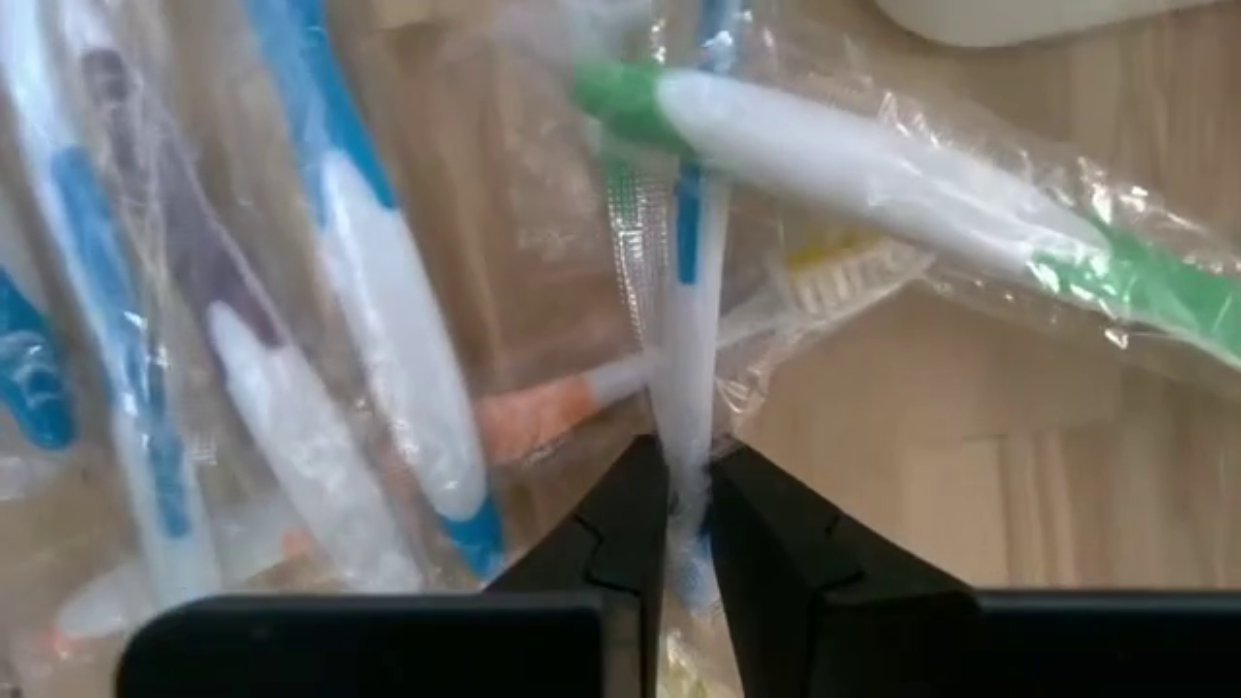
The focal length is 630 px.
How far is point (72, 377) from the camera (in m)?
0.113
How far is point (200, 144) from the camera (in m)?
0.108
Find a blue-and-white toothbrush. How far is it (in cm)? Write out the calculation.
Position in the image: (369, 251)
Edges: (340, 298), (423, 266)
Size in pixels = √((423 - 340)² + (298 - 266)²) = 89 px
Real size ≈ 1.5 cm
Depth = focal length × real size / size in pixels = 630 × 1.5 / 89 = 10.6 cm
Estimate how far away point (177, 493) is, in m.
0.108
